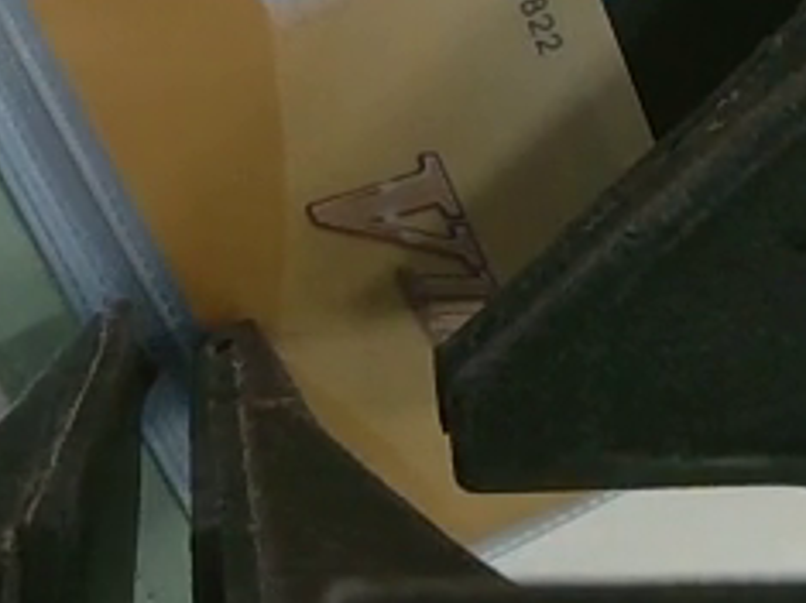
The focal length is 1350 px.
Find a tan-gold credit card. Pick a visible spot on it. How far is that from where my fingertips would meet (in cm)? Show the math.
Where the fingertips would meet: at (170, 354), depth: about 14.9 cm
Tan-gold credit card: at (344, 66), depth: about 14.4 cm
Forward = object depth - fingertip depth = 14.4 - 14.9 = -0.5 cm
Right of the fingertips: about 1.9 cm
Down from the fingertips: about -3.1 cm
Straight-line distance = sqrt(forward^2 + right^2 + down^2) = sqrt((-0.5)^2 + 1.9^2 + (-3.1)^2) = 3.7 cm
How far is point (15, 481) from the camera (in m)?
0.096
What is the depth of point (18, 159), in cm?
14.5
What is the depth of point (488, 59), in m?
0.144
